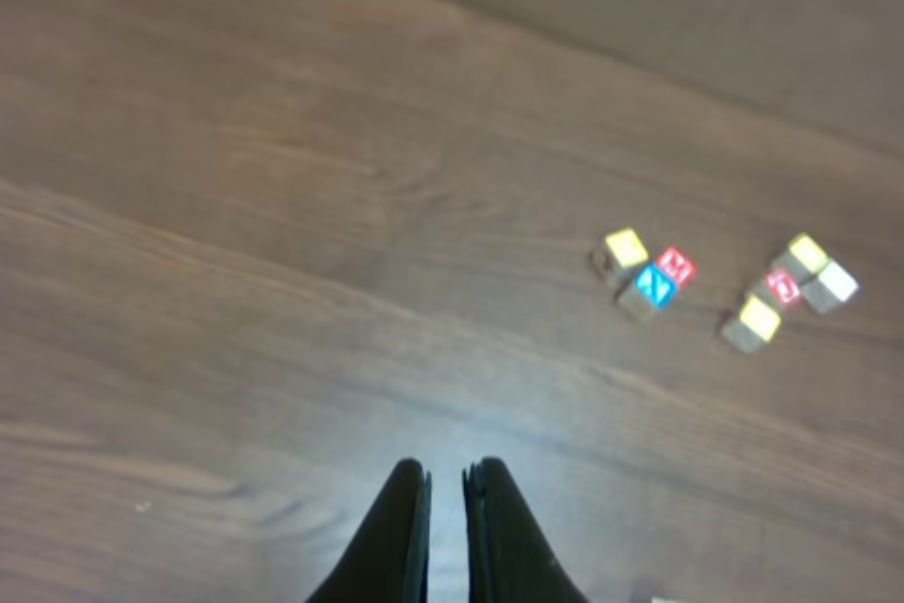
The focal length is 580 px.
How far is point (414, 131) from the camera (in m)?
0.548
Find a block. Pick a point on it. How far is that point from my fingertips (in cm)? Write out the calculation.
Where the fingertips would meet: pixel (437, 488), depth ≈ 9.5 cm
Block: pixel (831, 288), depth ≈ 52.2 cm
Ahead = object depth - fingertip depth = 52.2 - 9.5 = 42.7 cm
Right of the fingertips ≈ 35.3 cm
Down from the fingertips ≈ -2.8 cm
Straight-line distance = sqrt(ahead^2 + right^2 + down^2) = sqrt(42.7^2 + 35.3^2 + (-2.8)^2) = 55.5 cm
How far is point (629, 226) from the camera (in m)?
0.548
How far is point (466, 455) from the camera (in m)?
0.422
